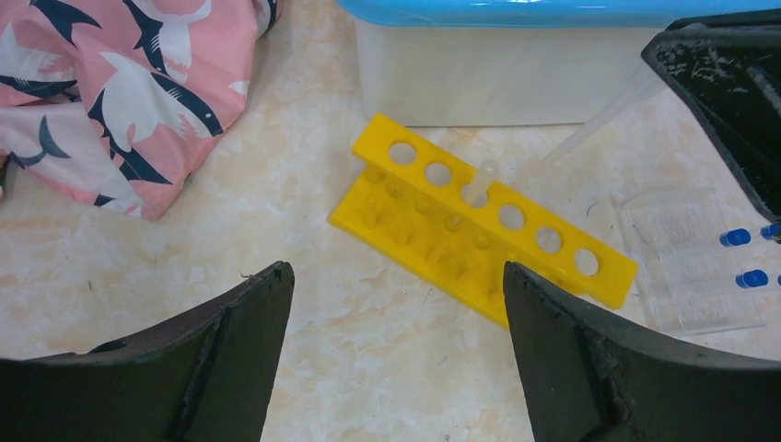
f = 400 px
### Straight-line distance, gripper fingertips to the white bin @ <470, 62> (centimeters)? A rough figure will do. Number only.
22

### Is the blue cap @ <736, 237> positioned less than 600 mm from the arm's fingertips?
Yes

